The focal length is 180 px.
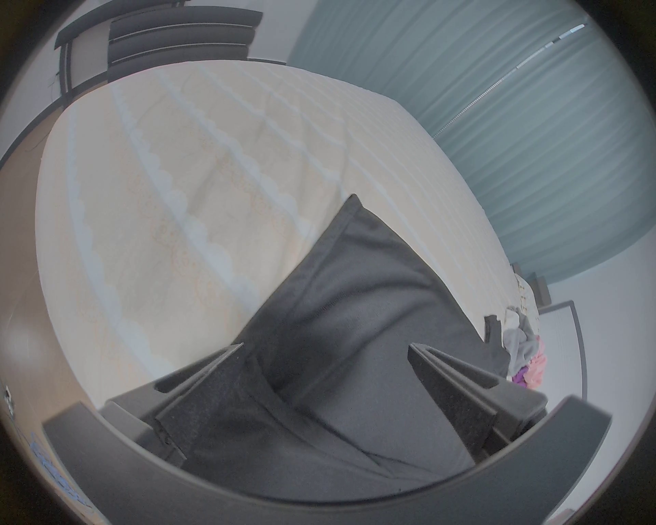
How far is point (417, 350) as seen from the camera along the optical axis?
81 mm

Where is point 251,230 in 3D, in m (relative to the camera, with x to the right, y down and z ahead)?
(-0.059, -0.025, 0.132)

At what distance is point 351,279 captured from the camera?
0.515 ft

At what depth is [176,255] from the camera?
9.8cm

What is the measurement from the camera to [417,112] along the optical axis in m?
1.003

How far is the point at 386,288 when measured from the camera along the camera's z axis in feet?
0.572

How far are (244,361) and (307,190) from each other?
15.8 centimetres

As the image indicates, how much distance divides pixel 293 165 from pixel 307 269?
0.120m

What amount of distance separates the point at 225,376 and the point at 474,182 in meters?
1.692

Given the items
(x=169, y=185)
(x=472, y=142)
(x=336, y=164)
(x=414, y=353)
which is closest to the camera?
(x=414, y=353)

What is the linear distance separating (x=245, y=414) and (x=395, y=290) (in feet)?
0.555

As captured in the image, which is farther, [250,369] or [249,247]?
[249,247]

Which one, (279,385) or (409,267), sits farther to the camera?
(409,267)

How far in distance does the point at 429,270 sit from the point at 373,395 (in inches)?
6.91

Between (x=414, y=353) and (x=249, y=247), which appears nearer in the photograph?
(x=414, y=353)

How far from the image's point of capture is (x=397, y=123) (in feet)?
1.694

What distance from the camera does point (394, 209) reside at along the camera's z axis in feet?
0.803

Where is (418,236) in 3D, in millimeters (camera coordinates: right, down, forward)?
(140, -41, 255)

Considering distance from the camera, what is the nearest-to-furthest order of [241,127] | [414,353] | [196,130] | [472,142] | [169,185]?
1. [414,353]
2. [169,185]
3. [196,130]
4. [241,127]
5. [472,142]

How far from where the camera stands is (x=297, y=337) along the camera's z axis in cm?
11.8

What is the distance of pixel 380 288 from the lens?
170 mm

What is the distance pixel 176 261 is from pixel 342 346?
0.440ft

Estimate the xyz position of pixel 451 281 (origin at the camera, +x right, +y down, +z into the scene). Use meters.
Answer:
(0.217, 0.033, 0.270)
